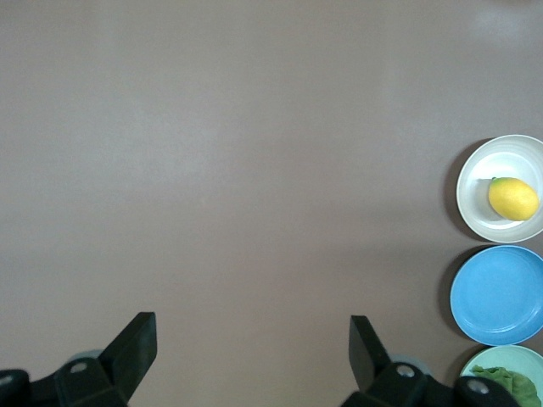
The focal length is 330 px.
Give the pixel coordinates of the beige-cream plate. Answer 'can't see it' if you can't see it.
(501,157)
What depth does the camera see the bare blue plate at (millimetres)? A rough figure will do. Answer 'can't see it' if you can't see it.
625 mm
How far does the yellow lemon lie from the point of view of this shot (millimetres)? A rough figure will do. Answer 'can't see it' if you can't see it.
556 mm
